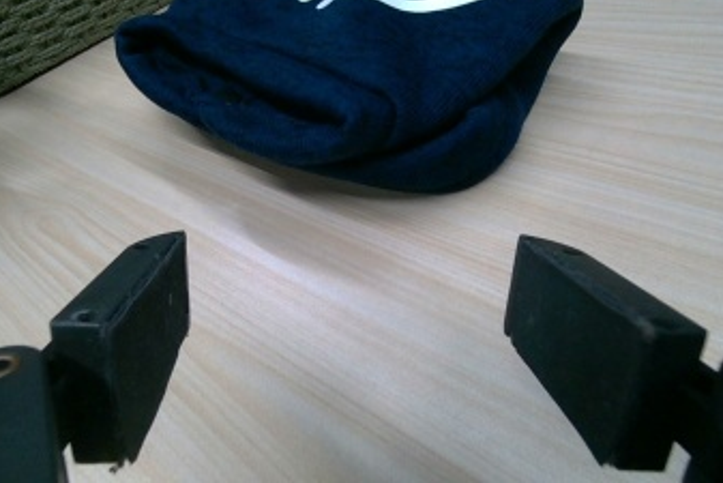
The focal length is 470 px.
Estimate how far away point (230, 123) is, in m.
0.192
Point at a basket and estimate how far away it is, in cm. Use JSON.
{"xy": [22, 16], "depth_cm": 33.7}
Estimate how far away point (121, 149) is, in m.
0.269
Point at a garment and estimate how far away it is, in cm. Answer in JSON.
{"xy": [363, 74], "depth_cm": 18.6}
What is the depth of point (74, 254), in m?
0.214
